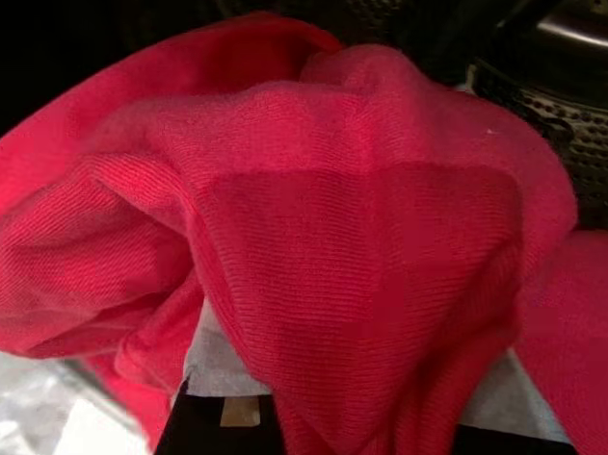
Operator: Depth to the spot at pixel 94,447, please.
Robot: 68.0 cm
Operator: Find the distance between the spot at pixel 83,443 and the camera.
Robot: 68.1 cm
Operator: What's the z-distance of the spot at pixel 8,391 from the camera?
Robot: 69.5 cm
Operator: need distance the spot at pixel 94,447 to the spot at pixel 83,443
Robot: 1.4 cm
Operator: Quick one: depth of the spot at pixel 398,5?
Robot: 63.9 cm
